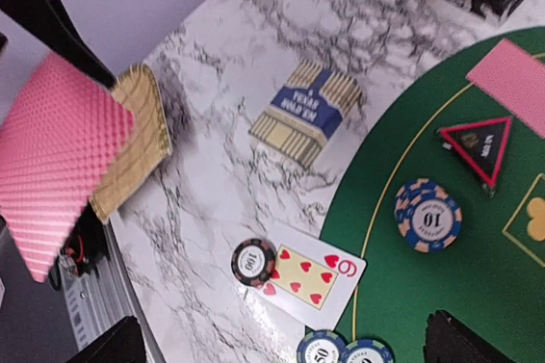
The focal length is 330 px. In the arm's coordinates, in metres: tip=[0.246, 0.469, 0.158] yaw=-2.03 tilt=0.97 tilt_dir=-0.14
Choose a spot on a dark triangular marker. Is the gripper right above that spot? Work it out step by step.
Dark triangular marker: pixel (480, 142)
Spot straight below the gripper: (371, 324)
Gap right in the image: about 0.100 m
Gap up in the image: about 0.118 m
Image right, in the arm's axes = (cos(yaw), sin(yaw)) = (cos(-2.03), sin(-2.03)) = (-0.443, -0.896)
Image up, in the arm's axes = (-sin(yaw), cos(yaw)) = (0.896, -0.443)
Move = gap right * image right + gap up * image up = 0.100 * (-0.443, -0.896) + 0.118 * (0.896, -0.443) = (0.061, -0.142) m
New position = tip + move = (0.246, 0.469) + (0.061, -0.142) = (0.307, 0.327) m
Distance to move = sqrt(0.061^2 + (-0.142)^2) = 0.155 m
Lined up (within 0.02 m)? 0.155 >= 0.02, so no
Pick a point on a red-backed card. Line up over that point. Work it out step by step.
Red-backed card: pixel (516, 79)
Spot straight below the gripper: (371, 324)
Gap right in the image: about 0.156 m
Gap up in the image: about 0.173 m
Image right, in the arm's axes = (cos(yaw), sin(yaw)) = (cos(-2.03), sin(-2.03)) = (-0.443, -0.896)
Image up, in the arm's axes = (-sin(yaw), cos(yaw)) = (0.896, -0.443)
Move = gap right * image right + gap up * image up = 0.156 * (-0.443, -0.896) + 0.173 * (0.896, -0.443) = (0.086, -0.216) m
New position = tip + move = (0.246, 0.469) + (0.086, -0.216) = (0.332, 0.253) m
Distance to move = sqrt(0.086^2 + (-0.216)^2) = 0.232 m
Lined up before moving (within 0.02 m)? 0.232 >= 0.02, so no
